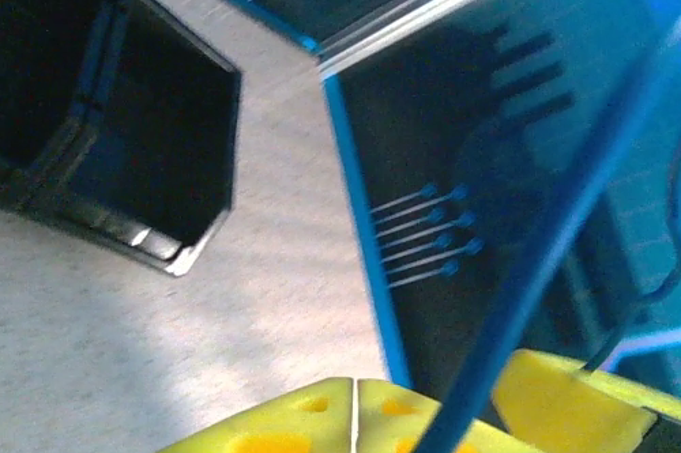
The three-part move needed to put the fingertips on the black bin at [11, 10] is 24.6 cm to the left, 3.3 cm up and 32.8 cm forward.
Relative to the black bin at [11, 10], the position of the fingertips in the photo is lower.
